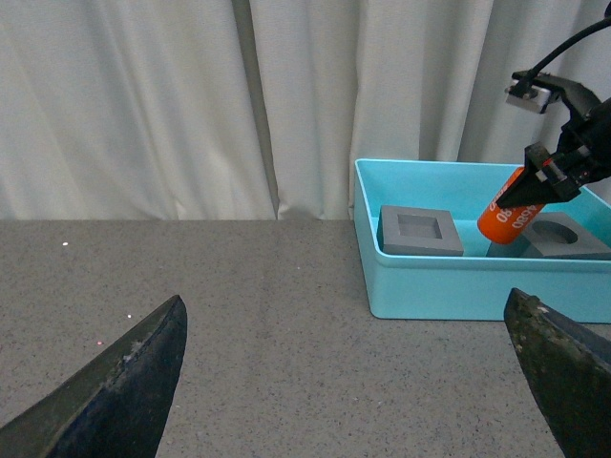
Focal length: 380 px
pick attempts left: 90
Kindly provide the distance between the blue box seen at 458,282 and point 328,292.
Approximately 6 in
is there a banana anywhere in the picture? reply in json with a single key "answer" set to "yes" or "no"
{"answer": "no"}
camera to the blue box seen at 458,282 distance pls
Approximately 16 in
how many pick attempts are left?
90 attempts
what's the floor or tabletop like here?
grey-brown speckled surface
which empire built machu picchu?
machu picchu was built by the inca empire.
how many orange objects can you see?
just one
